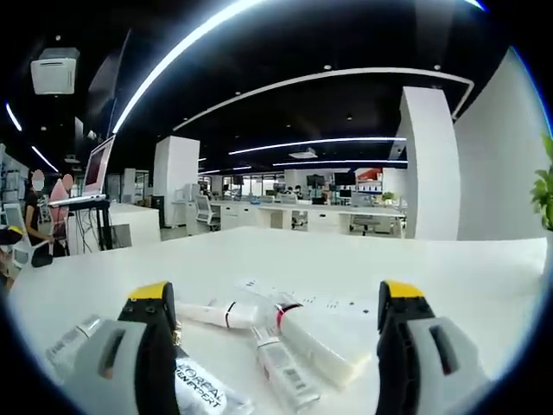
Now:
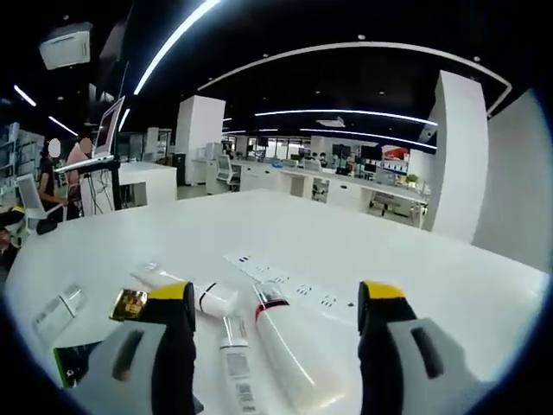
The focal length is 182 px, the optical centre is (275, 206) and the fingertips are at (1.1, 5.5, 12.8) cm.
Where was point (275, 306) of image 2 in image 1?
[292, 309]
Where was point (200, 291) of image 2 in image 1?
[223, 312]
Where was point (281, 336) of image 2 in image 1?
[305, 330]
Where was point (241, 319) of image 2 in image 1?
[266, 326]
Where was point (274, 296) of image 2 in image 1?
[288, 303]
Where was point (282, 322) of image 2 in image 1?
[304, 318]
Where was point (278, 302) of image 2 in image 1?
[293, 305]
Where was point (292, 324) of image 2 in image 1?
[312, 320]
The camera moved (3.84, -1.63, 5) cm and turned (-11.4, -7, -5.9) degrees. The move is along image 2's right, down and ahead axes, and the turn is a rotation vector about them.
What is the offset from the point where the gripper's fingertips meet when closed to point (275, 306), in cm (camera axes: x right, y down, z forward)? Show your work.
In image 1: (292, 309)
Lens distortion: large, but it mostly cancels out here
With the camera's turn undone = (292, 309) rotated by (11.4, 7, 5.9) degrees = (304, 269)
Parallax in y = 269 - 306 = -37 px
Pixels from centre = 269 - 206 = 63 px
Depth = (focal length × move down - pixels from centre × move ahead) / parallax = (182 × (-1.63) - 63 × 5) / (-37) = (-296.66 - 315) / (-37) = -611.66 / (-37) = 16.5 cm
Right of the camera ≈ 0.0 cm
Down from the camera ≈ 10.2 cm
From the fingertips = (right, down, depth) - fingertips = (0.0, 10.2, 16.5) - (1.1, 5.5, 12.8) = (-1.1, 4.7, 3.7) cm
Between the fingers? no
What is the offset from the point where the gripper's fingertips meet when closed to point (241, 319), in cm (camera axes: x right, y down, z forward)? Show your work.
In image 1: (266, 326)
Lens distortion: large, but it mostly cancels out here
With the camera's turn undone = (266, 326) rotated by (11.4, 7, 5.9) degrees = (279, 279)
Parallax in y = 279 - 319 = -40 px
Pixels from centre = 279 - 206 = 73 px
Depth = (focal length × move down - pixels from centre × move ahead) / parallax = (182 × (-1.63) - 73 × 5) / (-40) = (-296.66 - 365) / (-40) = -661.66 / (-40) = 16.5 cm
Right of the camera ≈ -3.6 cm
Down from the camera ≈ 12.0 cm
From the fingertips = (right, down, depth) - fingertips = (-3.6, 12.0, 16.5) - (1.1, 5.5, 12.8) = (-4.7, 6.5, 3.7) cm
Between the fingers? no
